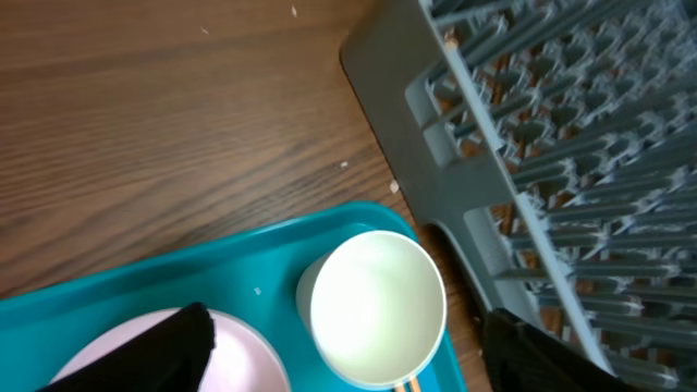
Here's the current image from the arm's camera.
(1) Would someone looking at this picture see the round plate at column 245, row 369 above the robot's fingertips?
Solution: no
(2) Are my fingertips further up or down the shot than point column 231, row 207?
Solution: down
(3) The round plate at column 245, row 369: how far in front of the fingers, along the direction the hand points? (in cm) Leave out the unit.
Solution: 6.7
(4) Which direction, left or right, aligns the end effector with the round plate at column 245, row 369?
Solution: left
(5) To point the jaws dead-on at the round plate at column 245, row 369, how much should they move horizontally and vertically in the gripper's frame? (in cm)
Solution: left: 5.9 and down: 10.6
